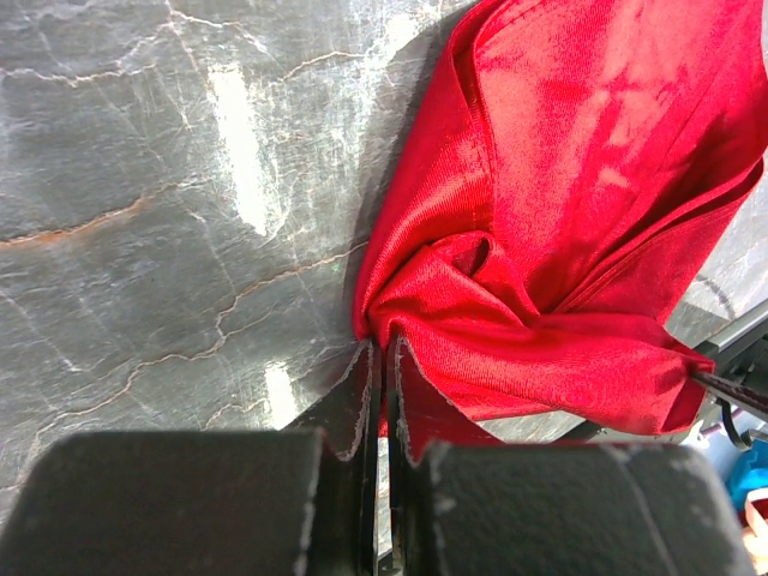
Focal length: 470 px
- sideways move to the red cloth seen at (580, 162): Right by 75 millimeters.
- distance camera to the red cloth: 181 millimeters.
